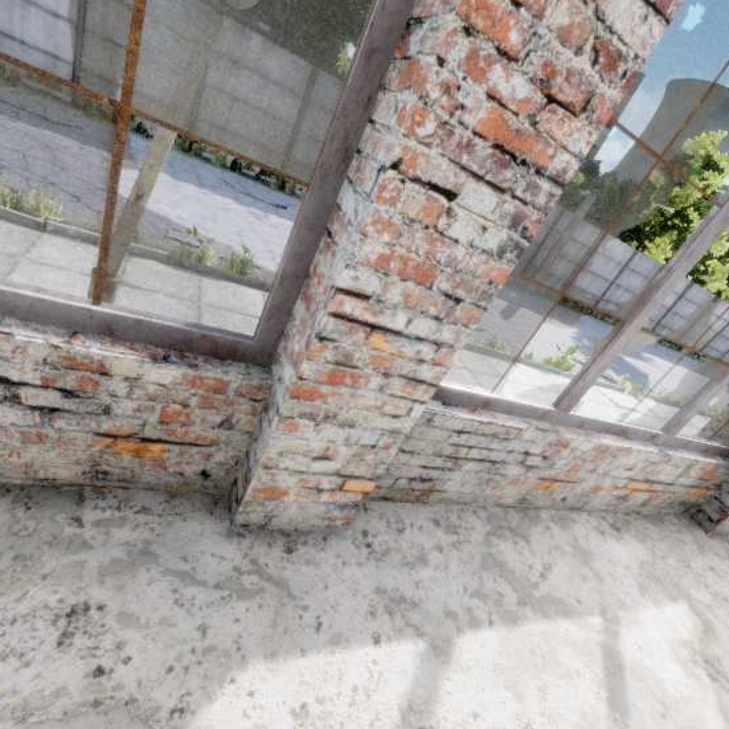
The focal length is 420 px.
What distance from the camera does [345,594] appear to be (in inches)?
74.8

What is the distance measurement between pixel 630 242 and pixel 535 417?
1133 inches

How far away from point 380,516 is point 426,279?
149 cm

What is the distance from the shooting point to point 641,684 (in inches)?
86.0

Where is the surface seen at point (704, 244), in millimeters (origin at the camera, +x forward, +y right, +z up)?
(2177, 1750, 616)

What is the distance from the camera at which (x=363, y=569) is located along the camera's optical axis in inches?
80.7

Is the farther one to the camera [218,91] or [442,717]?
[218,91]

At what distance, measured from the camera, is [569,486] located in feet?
10.0

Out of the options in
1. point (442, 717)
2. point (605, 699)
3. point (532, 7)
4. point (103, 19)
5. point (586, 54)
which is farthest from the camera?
point (103, 19)

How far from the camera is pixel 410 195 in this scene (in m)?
1.27

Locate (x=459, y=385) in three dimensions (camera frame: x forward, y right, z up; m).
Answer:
(2.33, 0.53, -0.12)

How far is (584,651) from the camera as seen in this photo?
7.24 feet

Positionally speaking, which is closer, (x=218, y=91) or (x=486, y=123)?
(x=486, y=123)

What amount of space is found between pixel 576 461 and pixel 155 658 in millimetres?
2622

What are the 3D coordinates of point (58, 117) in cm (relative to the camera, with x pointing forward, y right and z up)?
(1043, -738, 596)

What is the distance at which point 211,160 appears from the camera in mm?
13702

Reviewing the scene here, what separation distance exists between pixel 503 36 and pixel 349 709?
2.19 metres

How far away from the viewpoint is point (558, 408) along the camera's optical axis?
267 centimetres

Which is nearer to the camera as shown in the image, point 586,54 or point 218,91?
point 586,54

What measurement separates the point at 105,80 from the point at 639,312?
1541 centimetres

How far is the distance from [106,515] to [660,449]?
3674mm

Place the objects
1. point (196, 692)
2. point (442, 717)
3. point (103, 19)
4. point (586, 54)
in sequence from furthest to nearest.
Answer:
point (103, 19), point (442, 717), point (196, 692), point (586, 54)

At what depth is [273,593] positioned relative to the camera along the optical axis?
1766 millimetres
